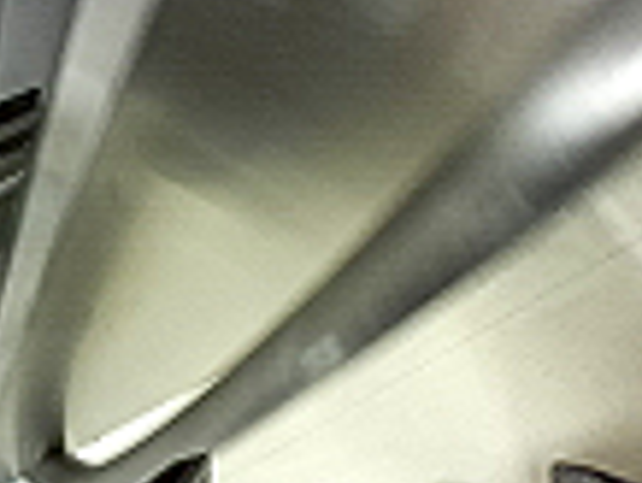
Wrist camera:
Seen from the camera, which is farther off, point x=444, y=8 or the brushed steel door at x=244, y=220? the brushed steel door at x=244, y=220
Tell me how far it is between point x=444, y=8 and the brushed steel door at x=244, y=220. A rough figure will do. 12 cm
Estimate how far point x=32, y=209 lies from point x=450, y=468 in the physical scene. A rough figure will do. 87 cm
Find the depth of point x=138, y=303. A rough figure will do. 28 cm
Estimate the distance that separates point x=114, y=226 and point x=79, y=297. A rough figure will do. 6 cm
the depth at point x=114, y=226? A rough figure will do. 21 cm
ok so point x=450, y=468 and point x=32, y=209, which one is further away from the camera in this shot point x=450, y=468
